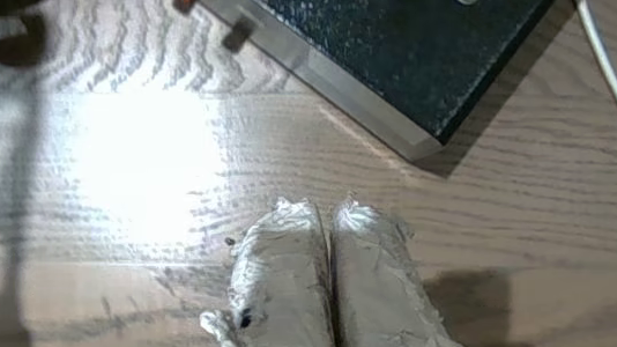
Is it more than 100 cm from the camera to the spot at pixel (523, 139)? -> nope
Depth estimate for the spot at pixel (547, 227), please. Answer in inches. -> approx. 23.3 in
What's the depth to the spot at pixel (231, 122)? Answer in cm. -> approx. 58.9 cm
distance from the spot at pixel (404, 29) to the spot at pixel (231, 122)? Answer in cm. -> approx. 18.8 cm
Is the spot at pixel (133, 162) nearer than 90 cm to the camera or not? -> yep
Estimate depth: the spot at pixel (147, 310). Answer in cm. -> approx. 57.9 cm
